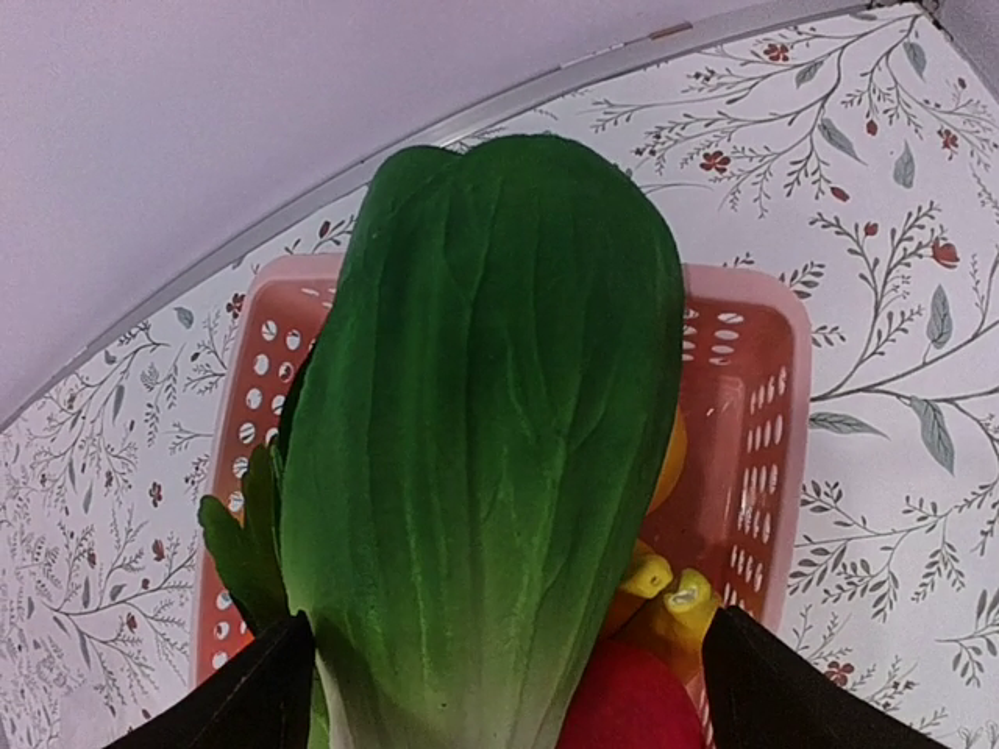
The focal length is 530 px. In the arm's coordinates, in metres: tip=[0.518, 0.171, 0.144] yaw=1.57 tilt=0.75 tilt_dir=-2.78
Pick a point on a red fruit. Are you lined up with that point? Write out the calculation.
Red fruit: pixel (632, 710)
Spot straight below the gripper: (508, 644)
Error right in the picture: about 0.021 m
Error up in the picture: about -0.027 m
Picture right, in the arm's axes = (cos(yaw), sin(yaw)) = (cos(1.57), sin(1.57)) = (0.001, 1.000)
Picture up, in the arm's axes = (-sin(yaw), cos(yaw)) = (-1.000, 0.001)
Move = error right * picture right + error up * picture up = 0.021 * (0.001, 1.000) + (-0.027) * (-1.000, 0.001) = (0.027, 0.021) m
New position = tip + move = (0.518, 0.171) + (0.027, 0.021) = (0.545, 0.192) m
Length of the move = sqrt(0.027^2 + 0.021^2) = 0.034 m
Lined up (within 0.02 m)? 0.034 >= 0.02, so no
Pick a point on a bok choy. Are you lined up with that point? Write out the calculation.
Bok choy: pixel (486, 453)
Spot straight below the gripper: (508, 644)
Error right in the picture: about 0.003 m
Error up in the picture: about 0.036 m
Picture right, in the arm's axes = (cos(yaw), sin(yaw)) = (cos(1.57), sin(1.57)) = (0.001, 1.000)
Picture up, in the arm's axes = (-sin(yaw), cos(yaw)) = (-1.000, 0.001)
Move = error right * picture right + error up * picture up = 0.003 * (0.001, 1.000) + 0.036 * (-1.000, 0.001) = (-0.036, 0.003) m
New position = tip + move = (0.518, 0.171) + (-0.036, 0.003) = (0.482, 0.174) m
Length of the move = sqrt((-0.036)^2 + 0.003^2) = 0.036 m
Lined up (within 0.02 m)? 0.036 >= 0.02, so no
